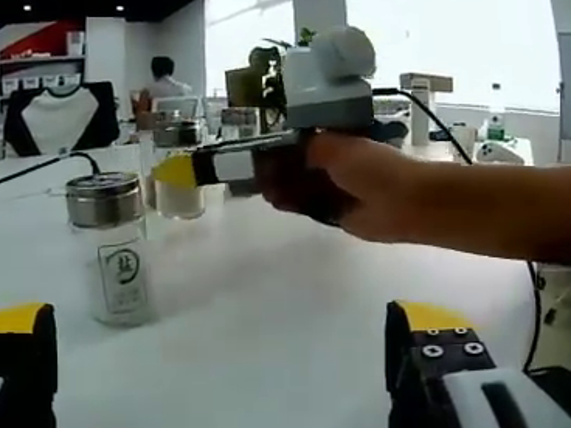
Work out how far the surface at (461, 14) is from the camera's viewpoint. [centimetres] Round it. Answer in JSON.
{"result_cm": 175}
depth from camera for the surface at (89, 365)
[centimetres] Round it. Answer in JSON.
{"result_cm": 13}
What depth would a depth sensor at the camera report for the surface at (5, 81)? [centimetres] Round it. Answer in JSON.
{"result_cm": 304}
how far is the surface at (289, 377) from the surface at (418, 214) in real life
[centimetres] Round it. Answer in JSON.
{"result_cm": 12}
